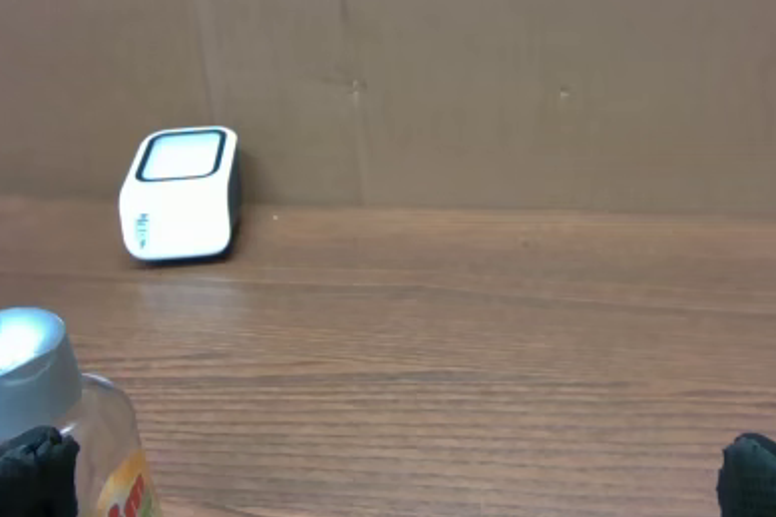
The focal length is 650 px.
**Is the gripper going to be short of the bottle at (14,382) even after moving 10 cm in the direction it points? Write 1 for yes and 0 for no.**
0

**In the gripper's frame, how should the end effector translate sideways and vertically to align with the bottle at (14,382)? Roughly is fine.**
The gripper should go 10 cm left and 3 cm down.

